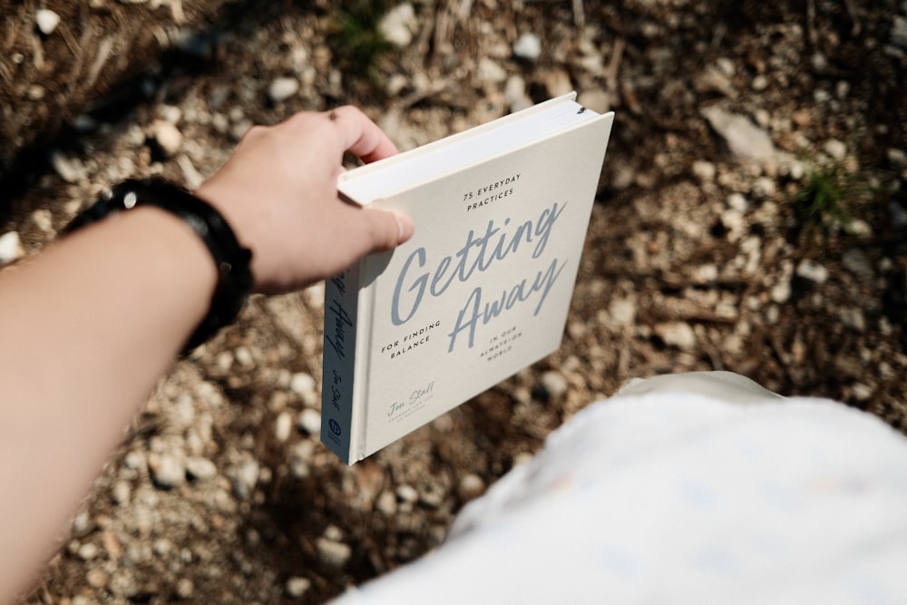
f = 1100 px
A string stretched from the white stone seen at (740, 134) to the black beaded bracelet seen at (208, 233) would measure 431 mm.
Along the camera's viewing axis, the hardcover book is 531 mm out.
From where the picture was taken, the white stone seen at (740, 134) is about 732 mm away.
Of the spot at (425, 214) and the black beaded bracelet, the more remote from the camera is the spot at (425, 214).
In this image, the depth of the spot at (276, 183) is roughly 455 mm.
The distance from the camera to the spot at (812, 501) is 377 mm.
